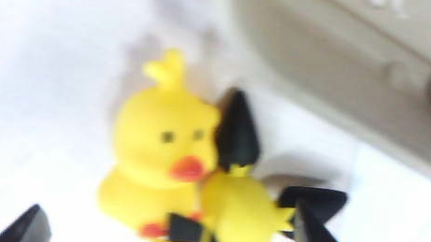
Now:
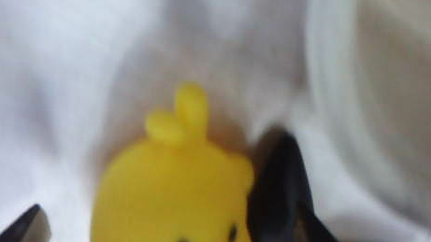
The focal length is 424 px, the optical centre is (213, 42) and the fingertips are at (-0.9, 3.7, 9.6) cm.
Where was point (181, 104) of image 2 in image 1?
[168, 60]
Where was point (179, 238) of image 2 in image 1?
[162, 131]
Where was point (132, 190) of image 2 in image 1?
[136, 107]
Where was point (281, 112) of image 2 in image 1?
[236, 78]
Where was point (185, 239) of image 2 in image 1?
[166, 131]
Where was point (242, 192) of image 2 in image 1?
[209, 121]
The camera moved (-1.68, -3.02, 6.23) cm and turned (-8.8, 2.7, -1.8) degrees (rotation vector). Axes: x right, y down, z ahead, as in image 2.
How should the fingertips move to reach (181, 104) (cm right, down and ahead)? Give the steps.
Same point in image 1: (168, 60)
Lens distortion: small
Corrected for the turn = (168, 60) rotated by (8.8, -2.7, 1.8) degrees = (148, -7)
Shift in y = -7 − 104 = -111 px
Pixels from centre = -7 − 42 = -49 px
Depth = (focal length × move down − pixels from centre × move ahead) ÷ shift = (424 × (-3.02) − (-49) × 6.23) ÷ (-111) = (-1280.48 − (-305.27)) ÷ (-111) = -975.21 ÷ (-111) = 8.8 cm
Right of the camera = (x − centre x) × depth ÷ focal length = (181 − 213) × 8.8 ÷ 424 = -0.7 cm
Down from the camera = (y − centre y) × depth ÷ focal length = (104 − 42) × 8.8 ÷ 424 = 1.3 cm
Offset = (right, down, depth) − fingertips = (-0.7, 1.3, 8.8) − (-0.9, 3.7, 9.6) = (0.2, -2.4, -0.8) cm
If I closed now, would that point be between the fingertips? no
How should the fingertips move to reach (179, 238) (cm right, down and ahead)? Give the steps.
Same point in image 1: (162, 131)
Lens distortion: small
Corrected for the turn = (162, 131) rotated by (8.8, -2.7, 1.8) degrees = (141, 63)
Shift in y = 63 − 238 = -175 px
Pixels from centre = 63 − 42 = 21 px
Depth = (focal length × move down − pixels from centre × move ahead) ÷ shift = (424 × (-3.02) − 21 × 6.23) ÷ (-175) = (-1280.48 − 130.83) ÷ (-175) = -1411.31 ÷ (-175) = 8.1 cm
Right of the camera = (x − centre x) × depth ÷ focal length = (179 − 213) × 8.1 ÷ 424 = -0.6 cm
Down from the camera = (y − centre y) × depth ÷ focal length = (238 − 42) × 8.1 ÷ 424 = 3.7 cm
Offset = (right, down, depth) − fingertips = (-0.6, 3.7, 8.1) − (-0.9, 3.7, 9.6) = (0.3, 0.0, -1.5) cm
If I closed now, would that point be between the fingertips? yes
